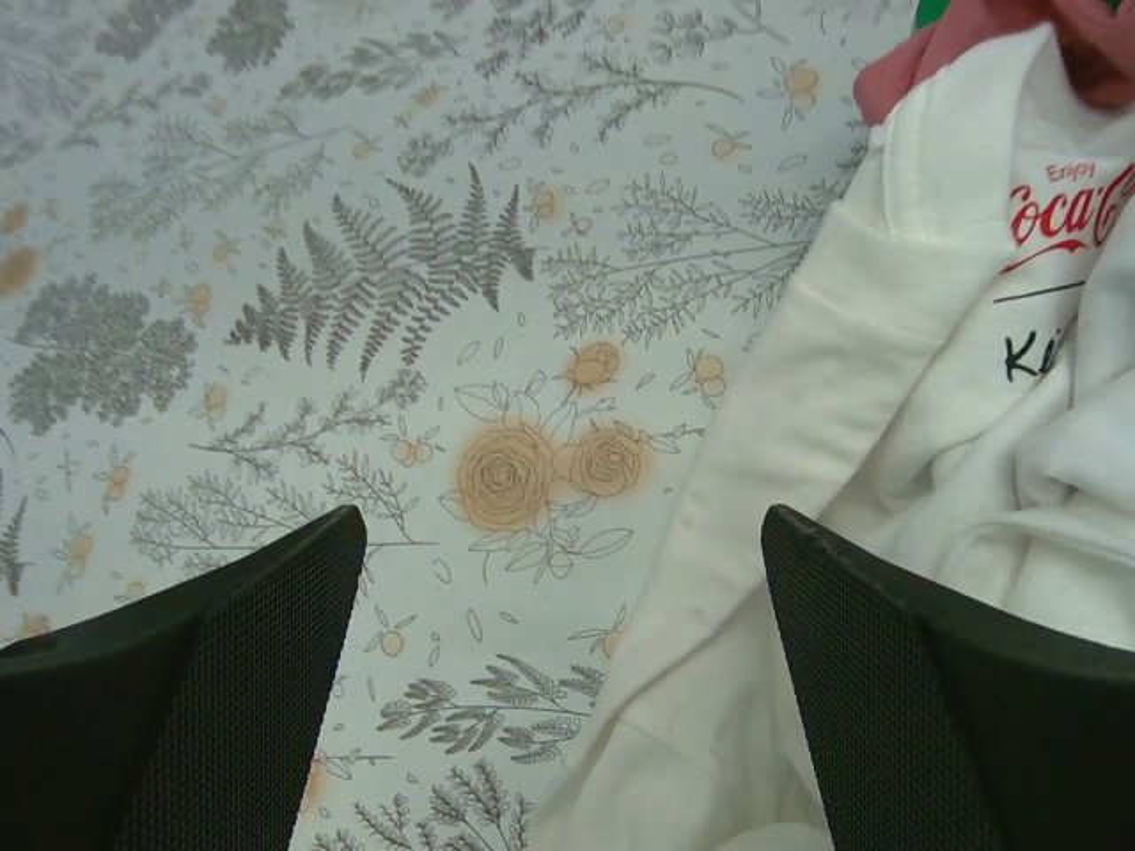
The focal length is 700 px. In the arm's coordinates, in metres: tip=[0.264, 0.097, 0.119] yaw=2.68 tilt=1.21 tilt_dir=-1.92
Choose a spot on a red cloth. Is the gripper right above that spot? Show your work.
Red cloth: pixel (1096, 36)
Spot straight below the gripper: (640, 570)
Error right in the image ≈ 0.148 m
Error up in the image ≈ 0.149 m
Image right, in the arm's axes = (cos(yaw), sin(yaw)) = (cos(2.68), sin(2.68)) = (-0.895, 0.445)
Image up, in the arm's axes = (-sin(yaw), cos(yaw)) = (-0.445, -0.895)
Move = error right × image right + error up × image up = 0.148 × (-0.895, 0.445) + 0.149 × (-0.445, -0.895) = (-0.199, -0.067) m
Target = tip + move = (0.264, 0.097) + (-0.199, -0.067) = (0.065, 0.030) m
Length of the move = √((-0.199)² + (-0.067)²) = 0.210 m
Lined up (within 0.02 m)? 0.210 ≥ 0.02, so no
